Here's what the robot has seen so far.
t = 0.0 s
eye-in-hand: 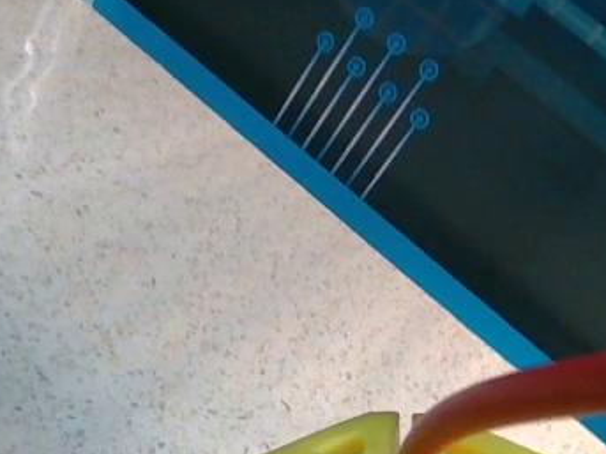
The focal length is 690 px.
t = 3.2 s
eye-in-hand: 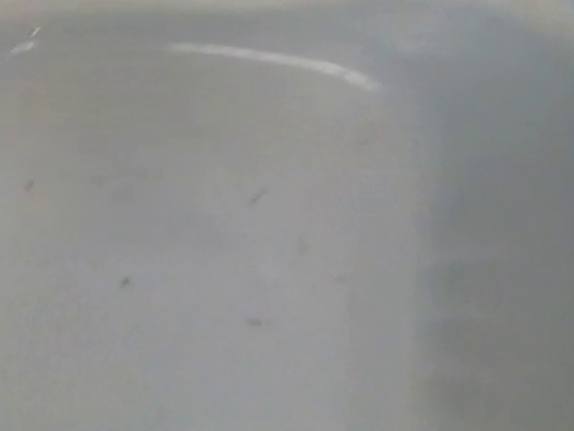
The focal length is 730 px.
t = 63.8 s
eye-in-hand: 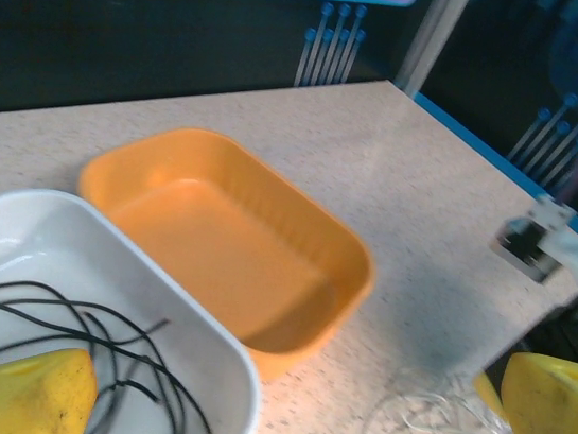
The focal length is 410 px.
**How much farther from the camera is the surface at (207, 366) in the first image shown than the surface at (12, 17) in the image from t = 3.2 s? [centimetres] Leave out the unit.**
23.1

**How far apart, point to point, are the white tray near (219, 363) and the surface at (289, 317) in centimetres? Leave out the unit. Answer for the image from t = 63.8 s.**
10.2

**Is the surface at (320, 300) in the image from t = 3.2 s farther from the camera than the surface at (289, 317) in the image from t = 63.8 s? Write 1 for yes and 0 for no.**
0

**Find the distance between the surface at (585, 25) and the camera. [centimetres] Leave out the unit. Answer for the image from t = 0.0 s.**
50.5

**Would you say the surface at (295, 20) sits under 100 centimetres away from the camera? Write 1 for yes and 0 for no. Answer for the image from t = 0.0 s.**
1

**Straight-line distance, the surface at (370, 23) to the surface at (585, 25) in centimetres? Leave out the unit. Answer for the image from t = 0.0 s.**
18.2

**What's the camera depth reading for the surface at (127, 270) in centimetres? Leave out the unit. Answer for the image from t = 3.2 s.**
18.4

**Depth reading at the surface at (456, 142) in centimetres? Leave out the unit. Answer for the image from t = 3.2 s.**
20.3

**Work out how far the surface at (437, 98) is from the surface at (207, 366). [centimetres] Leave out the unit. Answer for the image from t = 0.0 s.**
31.3

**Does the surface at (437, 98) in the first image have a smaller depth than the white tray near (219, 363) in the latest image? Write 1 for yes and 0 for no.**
0

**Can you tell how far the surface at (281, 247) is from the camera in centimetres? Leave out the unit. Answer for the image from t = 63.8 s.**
42.0

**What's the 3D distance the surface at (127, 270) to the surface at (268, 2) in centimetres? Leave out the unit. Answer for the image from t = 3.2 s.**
7.5

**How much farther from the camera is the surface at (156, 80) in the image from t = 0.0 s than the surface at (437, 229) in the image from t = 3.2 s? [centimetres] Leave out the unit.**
38.7

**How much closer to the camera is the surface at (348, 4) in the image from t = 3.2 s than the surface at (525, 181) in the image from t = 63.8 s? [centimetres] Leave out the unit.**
53.4

